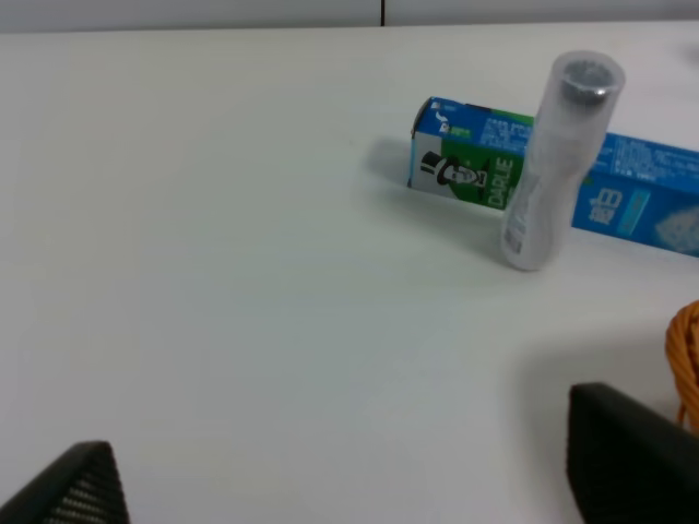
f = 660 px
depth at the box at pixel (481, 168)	41.8 cm
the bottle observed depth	34.4 cm
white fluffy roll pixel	not in the image
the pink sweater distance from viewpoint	not visible
